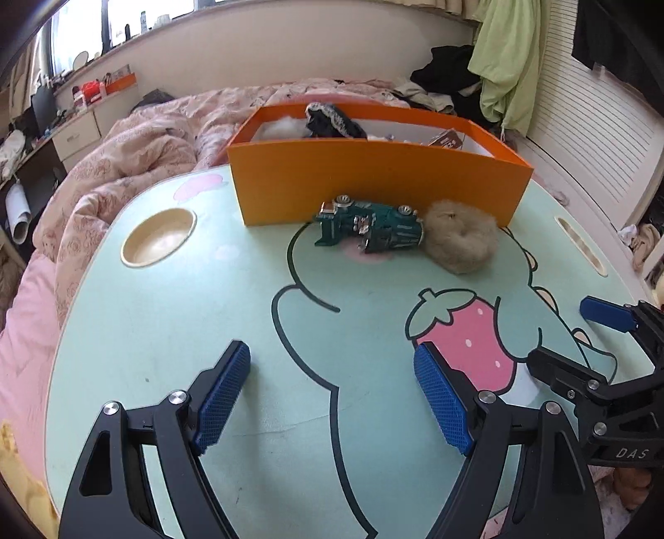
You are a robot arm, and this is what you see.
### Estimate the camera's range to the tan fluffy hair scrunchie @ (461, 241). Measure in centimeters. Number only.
14.3

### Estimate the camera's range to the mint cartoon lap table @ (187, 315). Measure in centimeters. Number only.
13.5

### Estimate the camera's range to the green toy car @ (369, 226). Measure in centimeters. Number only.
15.4

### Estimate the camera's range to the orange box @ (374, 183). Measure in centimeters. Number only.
16.2

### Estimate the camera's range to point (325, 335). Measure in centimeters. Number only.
13.1

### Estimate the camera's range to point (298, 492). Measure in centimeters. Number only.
7.9

